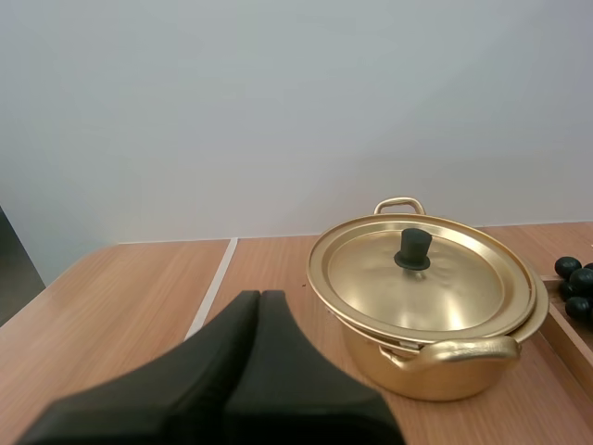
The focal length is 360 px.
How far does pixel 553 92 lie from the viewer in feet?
1.34

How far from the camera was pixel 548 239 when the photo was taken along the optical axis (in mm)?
447

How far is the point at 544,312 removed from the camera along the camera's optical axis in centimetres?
23.6

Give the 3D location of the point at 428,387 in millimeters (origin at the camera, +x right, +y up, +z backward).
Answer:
(86, -113, -245)

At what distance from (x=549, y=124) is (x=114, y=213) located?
57.8 cm

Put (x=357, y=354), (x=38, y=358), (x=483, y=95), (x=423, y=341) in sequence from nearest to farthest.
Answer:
1. (x=423, y=341)
2. (x=357, y=354)
3. (x=38, y=358)
4. (x=483, y=95)

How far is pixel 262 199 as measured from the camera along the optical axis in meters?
0.49

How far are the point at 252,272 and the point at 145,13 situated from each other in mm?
313

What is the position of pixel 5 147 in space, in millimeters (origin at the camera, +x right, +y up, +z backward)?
(-391, 97, -468)

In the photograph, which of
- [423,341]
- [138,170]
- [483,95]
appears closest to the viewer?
[423,341]

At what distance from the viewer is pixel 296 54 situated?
0.40m

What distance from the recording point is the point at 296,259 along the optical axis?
1.503 feet

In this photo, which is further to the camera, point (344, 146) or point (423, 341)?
point (344, 146)

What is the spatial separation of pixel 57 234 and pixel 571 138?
704 mm

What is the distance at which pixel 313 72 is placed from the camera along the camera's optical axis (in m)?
0.41

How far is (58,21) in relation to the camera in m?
0.40

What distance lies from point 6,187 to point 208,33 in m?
0.36

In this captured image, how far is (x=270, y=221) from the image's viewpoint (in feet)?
1.66

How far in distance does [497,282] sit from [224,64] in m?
0.35

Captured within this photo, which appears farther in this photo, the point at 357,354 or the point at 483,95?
the point at 483,95

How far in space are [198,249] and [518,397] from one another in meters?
0.40

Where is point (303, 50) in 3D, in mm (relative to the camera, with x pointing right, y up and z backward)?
(0, 190, -399)
